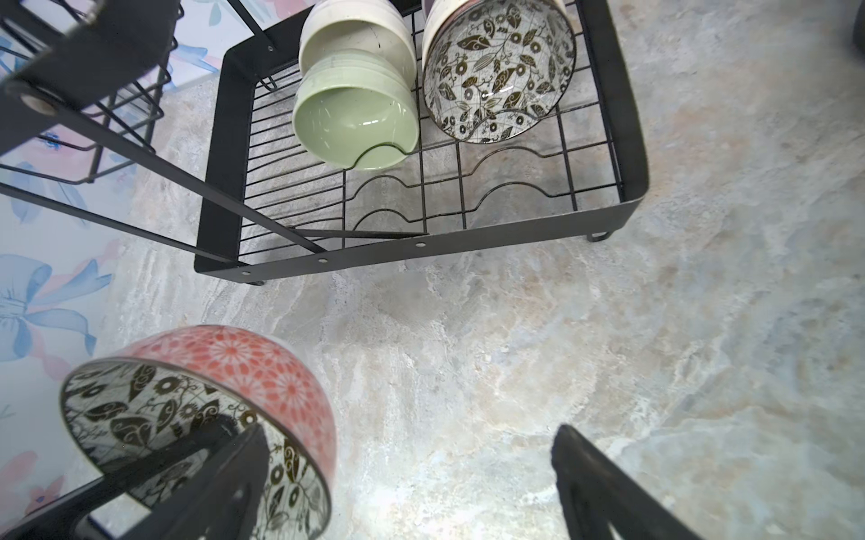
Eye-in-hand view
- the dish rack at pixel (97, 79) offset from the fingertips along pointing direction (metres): 0.060
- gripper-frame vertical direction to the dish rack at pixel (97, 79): up
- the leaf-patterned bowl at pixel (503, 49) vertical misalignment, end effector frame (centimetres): up 13.2
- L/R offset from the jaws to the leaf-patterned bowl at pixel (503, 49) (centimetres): right 7.6
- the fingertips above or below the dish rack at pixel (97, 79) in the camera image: below
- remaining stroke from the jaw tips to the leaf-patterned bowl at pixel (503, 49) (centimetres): 25.9
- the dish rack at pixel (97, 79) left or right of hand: left
